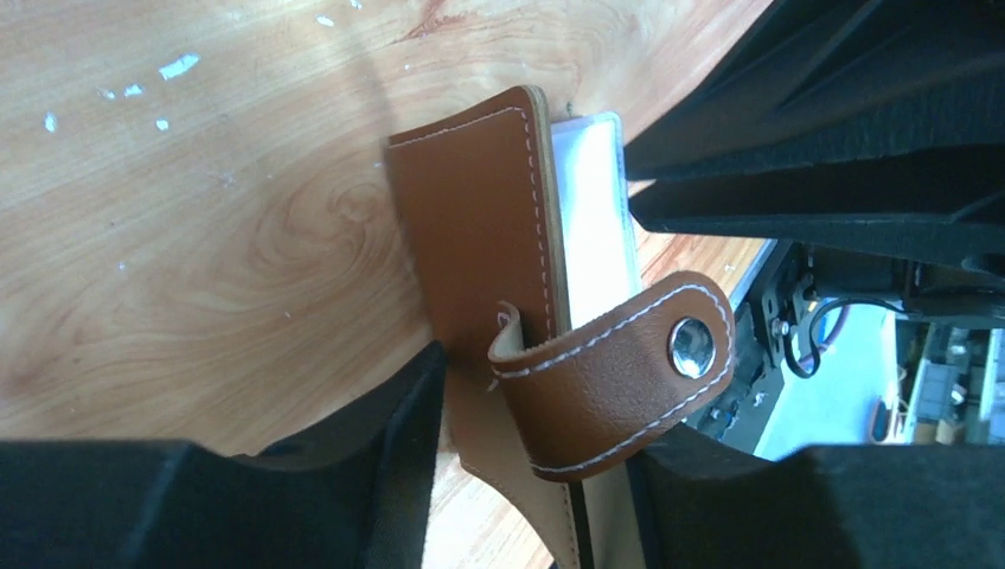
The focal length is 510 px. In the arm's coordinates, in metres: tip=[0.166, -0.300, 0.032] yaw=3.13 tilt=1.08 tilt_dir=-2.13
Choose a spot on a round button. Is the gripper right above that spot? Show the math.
Round button: at (692, 343)
Spot straight below the gripper: (455, 344)
Gap right in the image ~ -0.026 m (measured parallel to the ground, though from here the point appears right of the landing spot)
Gap up in the image ~ 0.012 m
Image right, in the arm's axes = (cos(yaw), sin(yaw)) = (cos(3.13), sin(3.13)) = (-1.000, 0.012)
Image up, in the arm's axes = (-sin(yaw), cos(yaw)) = (-0.012, -1.000)
Move = gap right * image right + gap up * image up = -0.026 * (-1.000, 0.012) + 0.012 * (-0.012, -1.000) = (0.026, -0.012) m
Goal = tip + move = (0.166, -0.300) + (0.026, -0.012) = (0.192, -0.312) m
Distance to move = sqrt(0.026**2 + (-0.012)**2) = 0.029 m
Lined up (within 0.02 m)? 0.029 >= 0.02, so no
